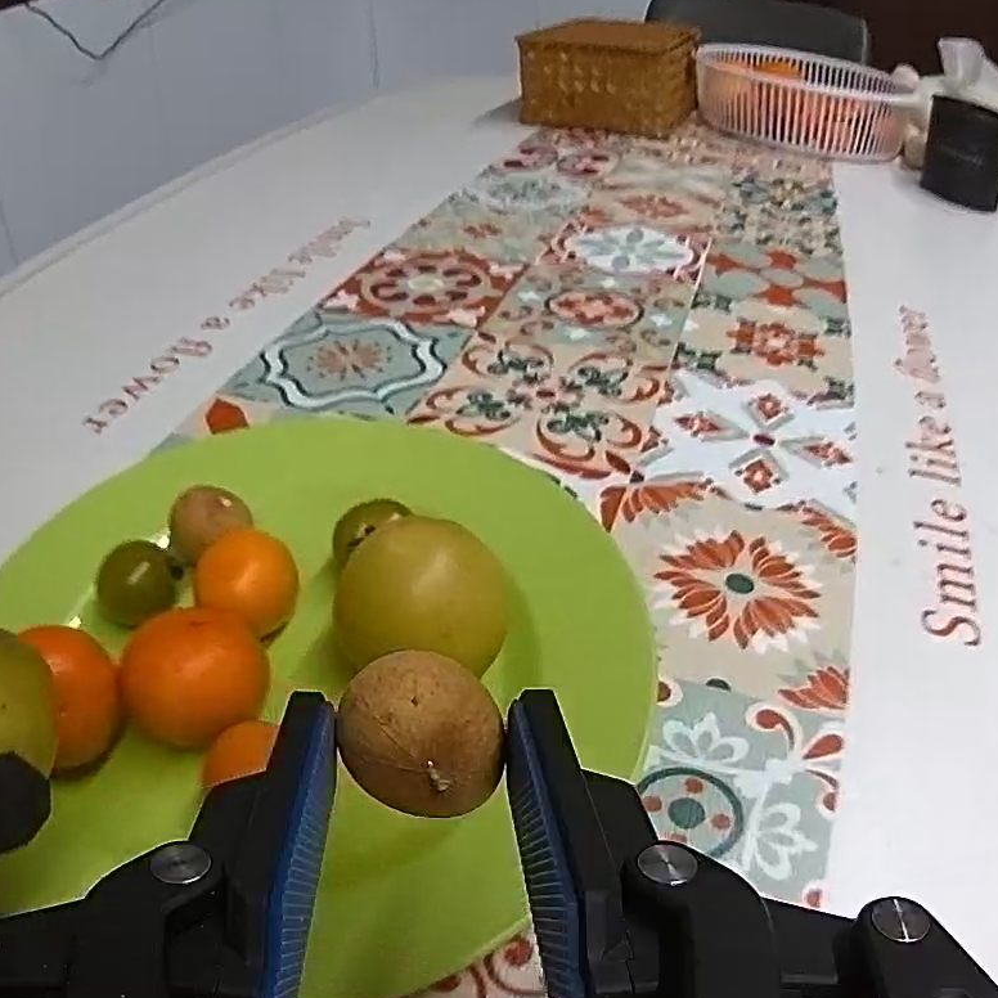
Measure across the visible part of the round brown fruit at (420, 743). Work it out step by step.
Real size ≈ 2.6 cm
Endpoints: (420, 651), (420, 814)
Apparent size = 814 - 651 = 163 px
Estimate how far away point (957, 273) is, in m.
0.447
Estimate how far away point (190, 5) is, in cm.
118.4
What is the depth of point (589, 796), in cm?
9.5
